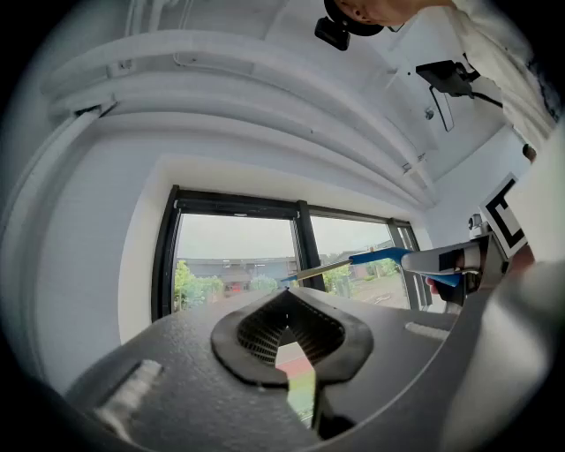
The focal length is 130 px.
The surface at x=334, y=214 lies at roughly 124.8 cm from the camera.
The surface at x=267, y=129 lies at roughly 67.0 cm from the camera.
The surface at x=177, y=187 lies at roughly 68.1 cm from the camera.
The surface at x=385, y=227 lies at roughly 180.2 cm from the camera.
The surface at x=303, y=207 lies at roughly 102.7 cm from the camera.
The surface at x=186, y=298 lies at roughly 61.1 cm from the camera.
